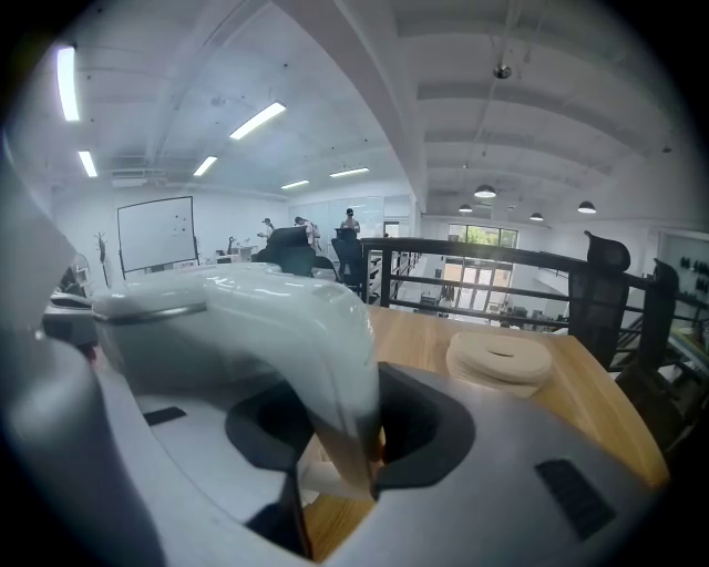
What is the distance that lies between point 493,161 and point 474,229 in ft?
8.690

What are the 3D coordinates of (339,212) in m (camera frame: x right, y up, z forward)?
(-0.568, 2.465, 5.773)

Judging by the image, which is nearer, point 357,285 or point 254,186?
point 357,285

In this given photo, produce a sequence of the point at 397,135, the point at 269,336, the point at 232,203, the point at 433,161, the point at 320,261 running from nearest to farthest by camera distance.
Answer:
the point at 269,336 → the point at 397,135 → the point at 320,261 → the point at 433,161 → the point at 232,203

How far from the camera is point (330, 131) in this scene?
3246 mm

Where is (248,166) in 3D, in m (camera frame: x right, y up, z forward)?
(-3.502, 3.739, 4.316)

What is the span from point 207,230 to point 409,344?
21.285 ft

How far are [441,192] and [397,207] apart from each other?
205.5cm

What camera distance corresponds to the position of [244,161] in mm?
3917

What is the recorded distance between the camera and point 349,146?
13.094 ft

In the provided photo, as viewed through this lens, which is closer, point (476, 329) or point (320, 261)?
point (476, 329)

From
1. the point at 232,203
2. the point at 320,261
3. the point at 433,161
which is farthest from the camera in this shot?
the point at 232,203

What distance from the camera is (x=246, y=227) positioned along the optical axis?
212.98 inches

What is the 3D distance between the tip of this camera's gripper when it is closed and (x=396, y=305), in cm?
105.5

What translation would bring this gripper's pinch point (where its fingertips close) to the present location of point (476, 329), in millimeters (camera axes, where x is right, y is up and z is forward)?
(411, -111, 366)

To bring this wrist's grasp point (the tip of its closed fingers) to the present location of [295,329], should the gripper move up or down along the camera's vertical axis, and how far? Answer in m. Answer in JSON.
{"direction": "up", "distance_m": 0.031}

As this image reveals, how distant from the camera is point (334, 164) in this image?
4.891 m

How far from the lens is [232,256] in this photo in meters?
2.758

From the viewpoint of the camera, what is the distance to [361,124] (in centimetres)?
300.2

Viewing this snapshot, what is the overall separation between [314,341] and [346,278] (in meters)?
2.318

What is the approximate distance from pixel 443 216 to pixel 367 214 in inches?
116.73

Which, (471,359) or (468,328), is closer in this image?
(471,359)

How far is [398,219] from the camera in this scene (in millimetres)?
5297

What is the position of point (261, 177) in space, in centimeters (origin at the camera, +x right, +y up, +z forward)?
(-359.5, 395.7, 536.3)

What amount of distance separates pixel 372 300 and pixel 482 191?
353.0cm

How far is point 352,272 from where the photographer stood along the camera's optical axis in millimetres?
2359

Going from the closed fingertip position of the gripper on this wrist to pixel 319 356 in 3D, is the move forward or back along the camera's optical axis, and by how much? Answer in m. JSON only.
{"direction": "back", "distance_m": 0.036}
